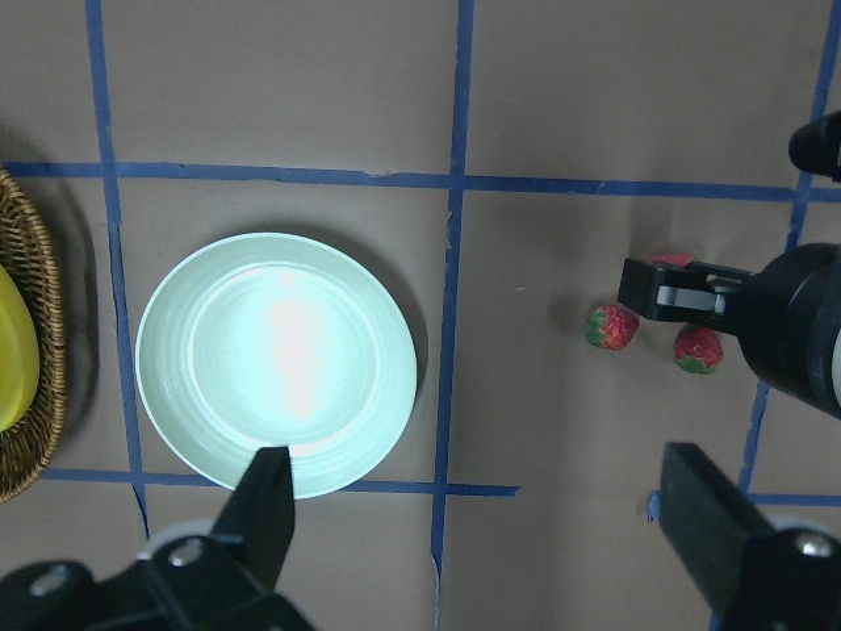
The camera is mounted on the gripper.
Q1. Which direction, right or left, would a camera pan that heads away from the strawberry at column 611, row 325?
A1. Left

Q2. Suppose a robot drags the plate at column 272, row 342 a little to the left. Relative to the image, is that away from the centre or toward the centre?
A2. Away from the centre

